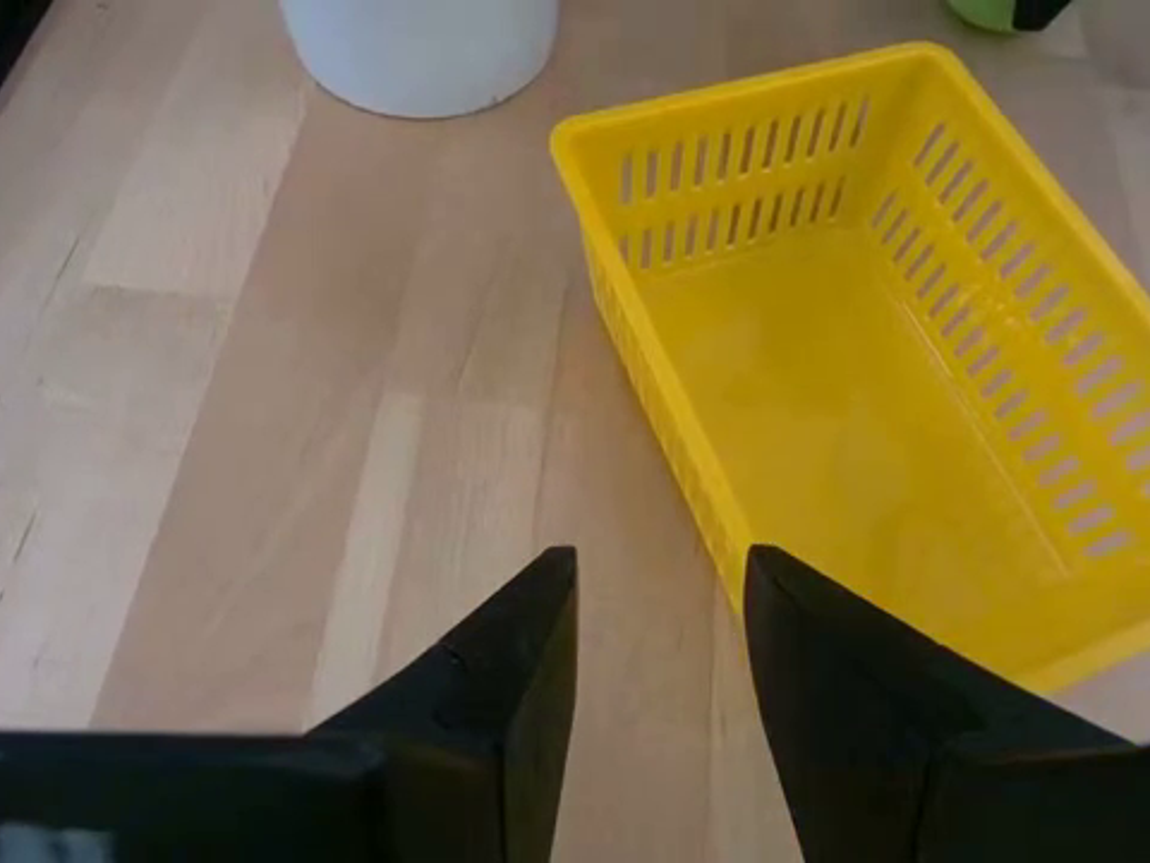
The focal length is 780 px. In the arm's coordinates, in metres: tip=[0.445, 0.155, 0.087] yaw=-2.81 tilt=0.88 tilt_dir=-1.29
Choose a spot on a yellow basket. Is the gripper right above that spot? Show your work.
Yellow basket: pixel (945, 418)
Where the gripper would land: (613, 703)
Error right in the picture ≈ 0.095 m
Error up in the picture ≈ 0.077 m
Picture right, in the arm's axes = (cos(yaw), sin(yaw)) = (cos(-2.81), sin(-2.81)) = (-0.946, -0.326)
Picture up, in the arm's axes = (-sin(yaw), cos(yaw)) = (0.326, -0.946)
Move = error right × picture right + error up × picture up = 0.095 × (-0.946, -0.326) + 0.077 × (0.326, -0.946) = (-0.065, -0.104) m
New position = tip + move = (0.445, 0.155) + (-0.065, -0.104) = (0.380, 0.051) m
Distance to move = √((-0.065)² + (-0.104)²) = 0.123 m
Lined up (within 0.02 m)? 0.123 ≥ 0.02, so no
